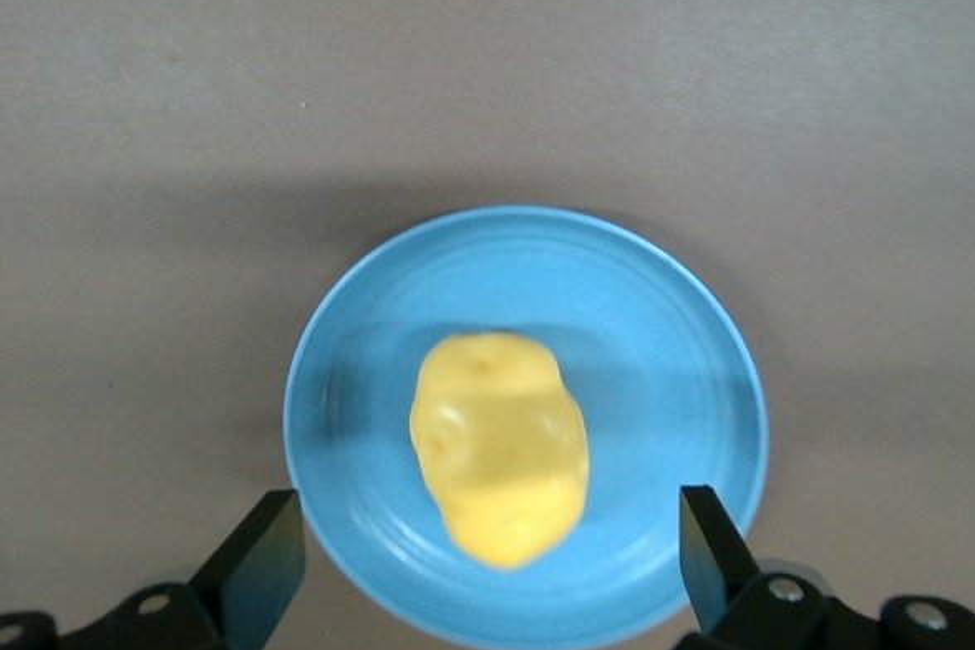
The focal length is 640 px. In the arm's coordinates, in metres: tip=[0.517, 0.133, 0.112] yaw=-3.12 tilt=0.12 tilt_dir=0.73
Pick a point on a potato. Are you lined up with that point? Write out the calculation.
Potato: at (499, 443)
Spot straight below the gripper: (517, 407)
Offset right in the picture ≈ -0.006 m
Offset up in the picture ≈ -0.012 m
Picture right, in the arm's axes = (cos(yaw), sin(yaw)) = (cos(-3.12), sin(-3.12)) = (-1.000, -0.022)
Picture up, in the arm's axes = (-sin(yaw), cos(yaw)) = (0.022, -1.000)
Move = offset right * picture right + offset up * picture up = -0.006 * (-1.000, -0.022) + (-0.012) * (0.022, -1.000) = (0.006, 0.012) m
New position = tip + move = (0.517, 0.133) + (0.006, 0.012) = (0.523, 0.145) m
Length of the move = sqrt(0.006^2 + 0.012^2) = 0.013 m
Lined up (within 0.02 m)? 0.013 < 0.02, so yes
